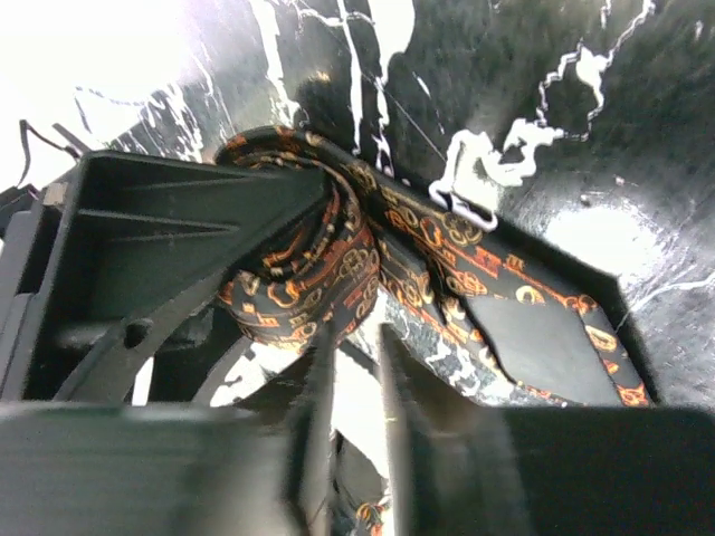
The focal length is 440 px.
what is distance of pixel <335, 174> to the camera -> 5.9 inches.
what is distance of pixel <60, 344> to the camera -> 4.7 inches.
what is distance of pixel <461, 38> to the camera -> 3.5 inches.
what is distance of pixel <480, 160> to the camera -> 4.3 inches.
what is distance of pixel <126, 360> to the camera -> 4.8 inches.
what is distance of pixel <192, 401> to the camera -> 6.6 inches.
How far is pixel <165, 57> from me, looking through this camera? -> 7.6 inches.
